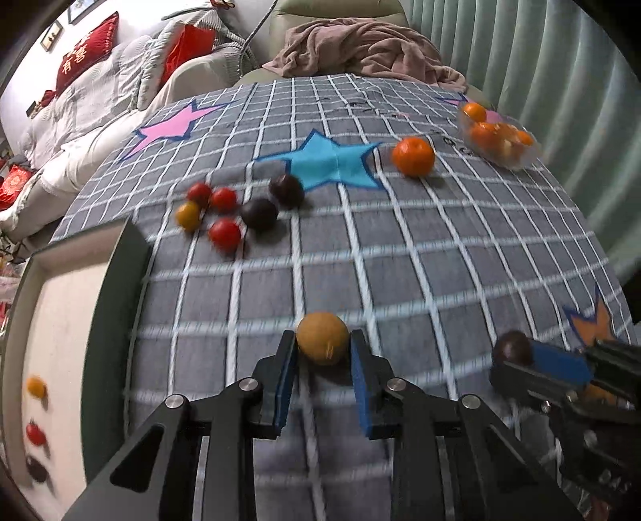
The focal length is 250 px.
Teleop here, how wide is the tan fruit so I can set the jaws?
2.4 centimeters
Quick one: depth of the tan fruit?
10.7 centimeters
